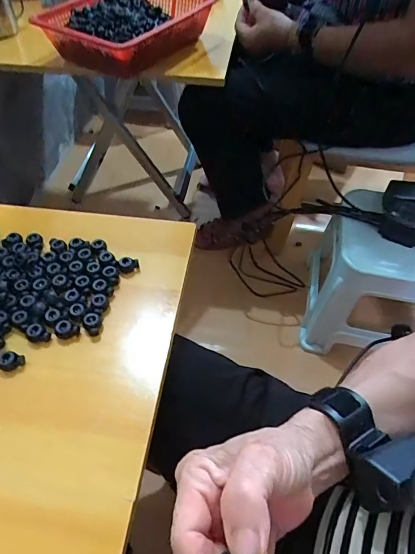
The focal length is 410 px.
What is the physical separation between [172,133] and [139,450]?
1290 millimetres

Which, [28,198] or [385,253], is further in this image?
[28,198]

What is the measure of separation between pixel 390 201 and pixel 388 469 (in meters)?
0.668

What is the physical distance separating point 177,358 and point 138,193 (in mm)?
905

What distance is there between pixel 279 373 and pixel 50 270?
2.104 feet

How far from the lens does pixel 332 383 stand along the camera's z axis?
90.1 centimetres

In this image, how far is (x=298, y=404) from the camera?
0.436 meters

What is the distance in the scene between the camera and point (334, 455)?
0.283m

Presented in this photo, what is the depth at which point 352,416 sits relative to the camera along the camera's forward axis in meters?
0.295

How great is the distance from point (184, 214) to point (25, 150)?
20.58 inches

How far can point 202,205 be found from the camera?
4.603ft

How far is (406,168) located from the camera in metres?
0.852

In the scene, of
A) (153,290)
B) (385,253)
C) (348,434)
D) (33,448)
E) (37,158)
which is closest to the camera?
(348,434)

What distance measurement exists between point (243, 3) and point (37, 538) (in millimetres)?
886

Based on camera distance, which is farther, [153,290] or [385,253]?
[385,253]

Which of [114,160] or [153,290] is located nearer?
[153,290]

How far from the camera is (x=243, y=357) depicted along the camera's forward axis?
0.965 meters

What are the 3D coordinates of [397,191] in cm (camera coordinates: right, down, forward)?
(38.5, -17.3, 81.5)

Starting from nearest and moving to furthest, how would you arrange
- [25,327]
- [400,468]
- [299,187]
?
[400,468], [25,327], [299,187]

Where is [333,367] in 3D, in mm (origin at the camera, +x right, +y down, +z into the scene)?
(283, 204, 910)

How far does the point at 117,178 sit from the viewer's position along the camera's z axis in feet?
4.498

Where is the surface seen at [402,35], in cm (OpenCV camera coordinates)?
(27.3, -33.6, 55.7)

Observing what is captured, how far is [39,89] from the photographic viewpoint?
119.5 centimetres
